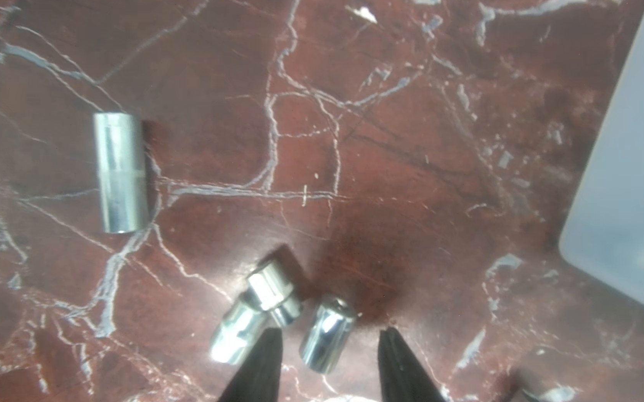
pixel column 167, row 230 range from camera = 128 mm
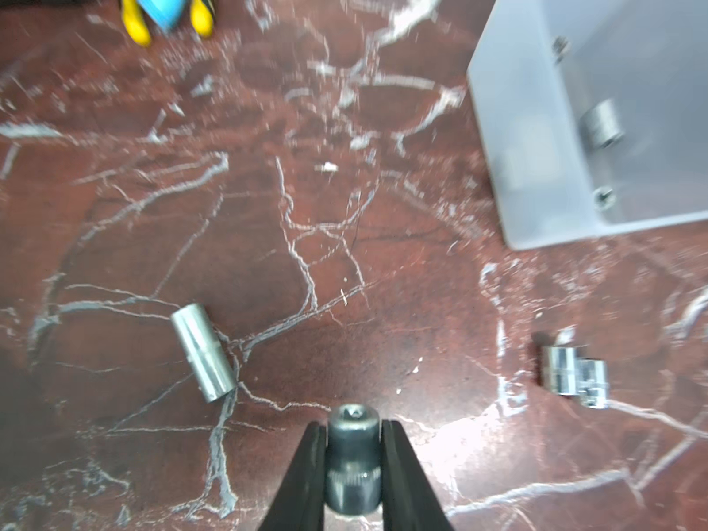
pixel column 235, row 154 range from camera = 188 mm
